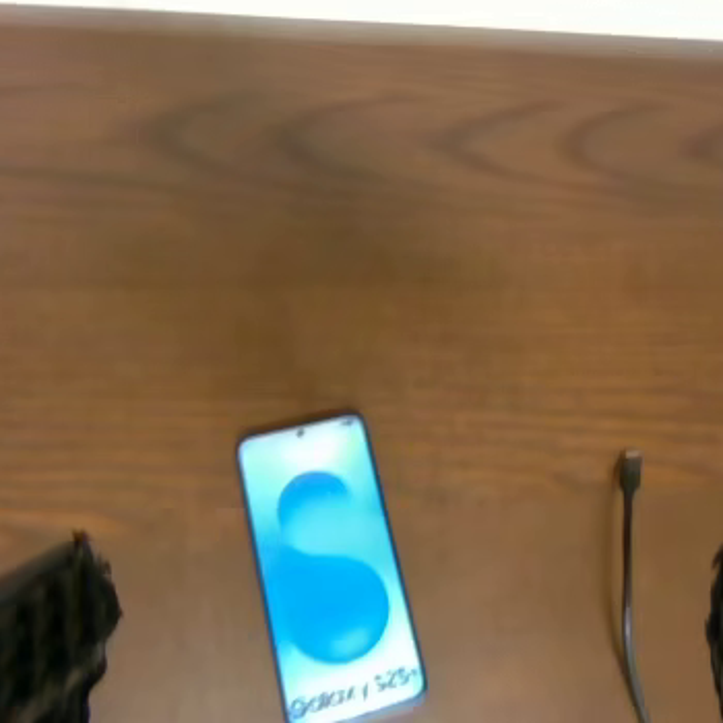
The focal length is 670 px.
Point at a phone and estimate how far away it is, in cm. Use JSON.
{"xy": [327, 564], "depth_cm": 36.4}
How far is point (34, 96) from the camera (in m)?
0.42
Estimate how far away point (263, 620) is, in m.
0.36
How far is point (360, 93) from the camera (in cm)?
46.9
